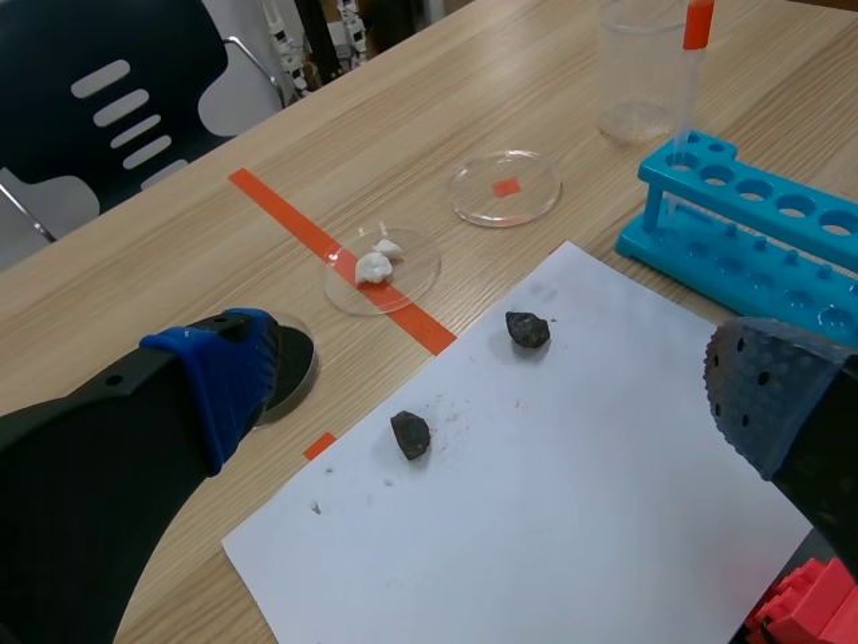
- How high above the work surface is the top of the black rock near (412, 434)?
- 2.1 cm
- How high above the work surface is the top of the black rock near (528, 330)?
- 1.8 cm
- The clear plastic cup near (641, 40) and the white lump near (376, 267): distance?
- 25.4 cm
